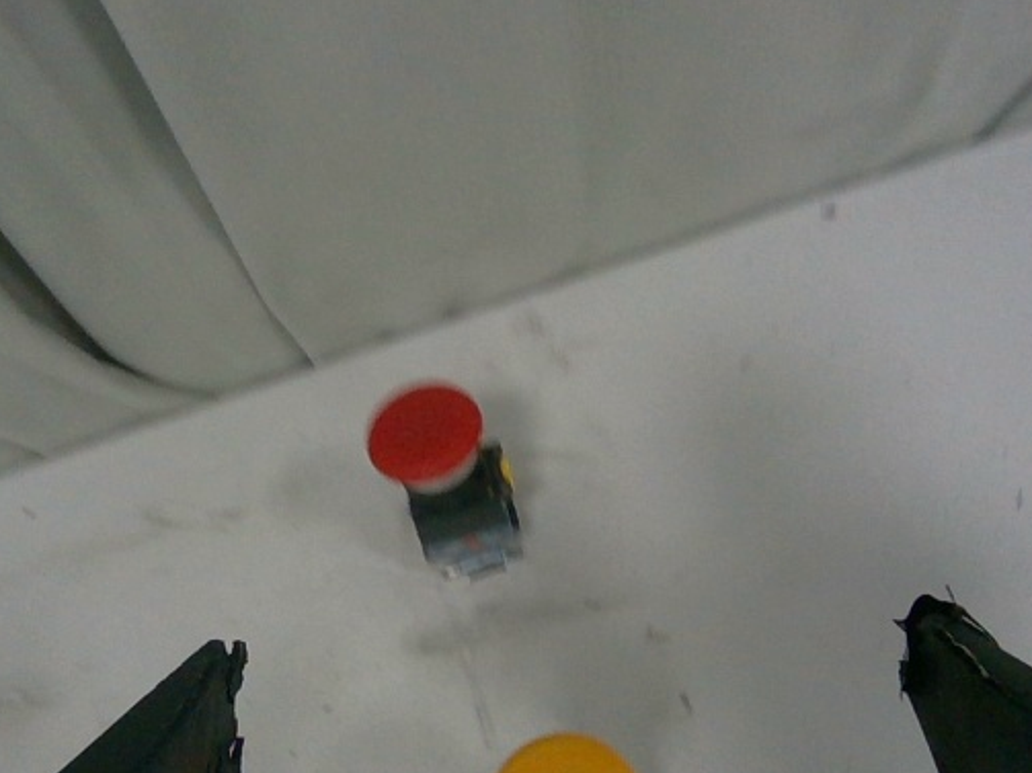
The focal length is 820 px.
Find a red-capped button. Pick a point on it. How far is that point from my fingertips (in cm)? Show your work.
Where the fingertips would meet: at (535, 644), depth ~ 10.0 cm
Red-capped button: at (425, 431), depth ~ 26.2 cm
Forward = object depth - fingertip depth = 26.2 - 10.0 = 16.2 cm
Right of the fingertips ~ -2.2 cm
Down from the fingertips ~ -3.2 cm
Total distance = sqrt(forward**2 + right**2 + down**2) = sqrt(16.2**2 + (-2.2)**2 + (-3.2)**2) = 16.7 cm
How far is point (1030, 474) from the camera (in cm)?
28.4
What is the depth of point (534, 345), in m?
0.37
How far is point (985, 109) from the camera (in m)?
0.35
